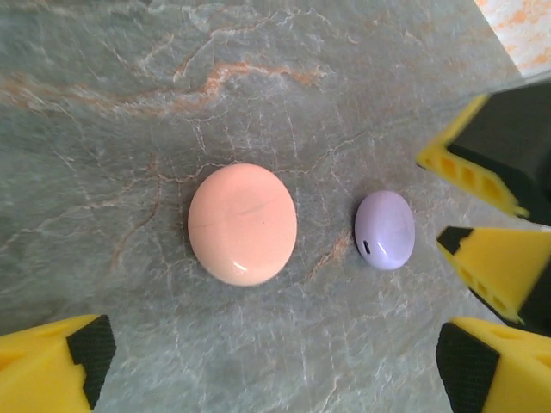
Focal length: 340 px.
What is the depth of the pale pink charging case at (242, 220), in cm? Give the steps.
True size ≈ 4.8 cm
Edges: (242, 163), (242, 285)
Apparent size = 285 − 163 = 122 px
Depth = focal length × true size ÷ apparent size = 340 × 4.8 ÷ 122 = 13.4 cm
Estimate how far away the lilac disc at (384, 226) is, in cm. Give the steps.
True size ≈ 4.7 cm
Edges: (384, 191), (384, 268)
Apparent size = 268 − 191 = 77 px
Depth = focal length × true size ÷ apparent size = 340 × 4.7 ÷ 77 = 20.8 cm
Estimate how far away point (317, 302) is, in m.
0.181
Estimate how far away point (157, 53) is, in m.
0.133
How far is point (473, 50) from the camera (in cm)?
41.3
